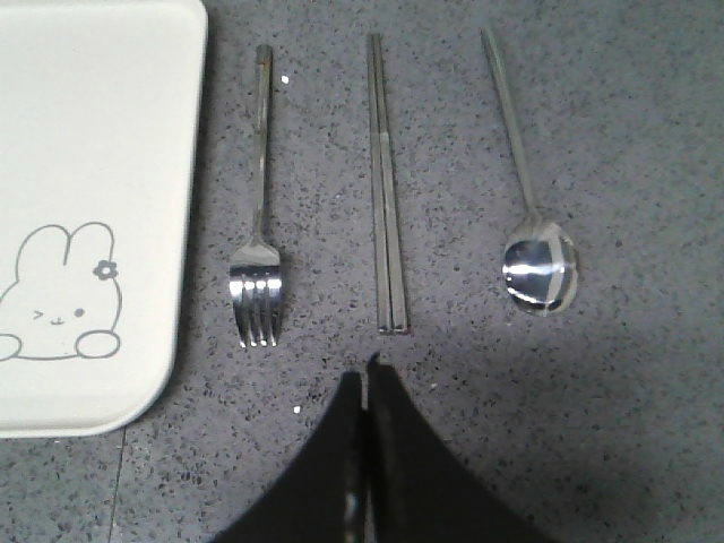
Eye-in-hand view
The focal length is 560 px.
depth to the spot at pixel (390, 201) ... 29.0 centimeters
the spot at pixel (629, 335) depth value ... 26.5 centimeters
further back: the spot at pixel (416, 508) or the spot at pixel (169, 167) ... The spot at pixel (169, 167)
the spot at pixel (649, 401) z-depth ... 25.3 centimeters
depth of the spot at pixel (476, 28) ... 34.1 centimeters
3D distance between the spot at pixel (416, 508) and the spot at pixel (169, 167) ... 27.1 centimeters
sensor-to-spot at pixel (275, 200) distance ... 29.5 centimeters
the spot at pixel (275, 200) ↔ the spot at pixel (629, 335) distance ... 18.7 centimeters
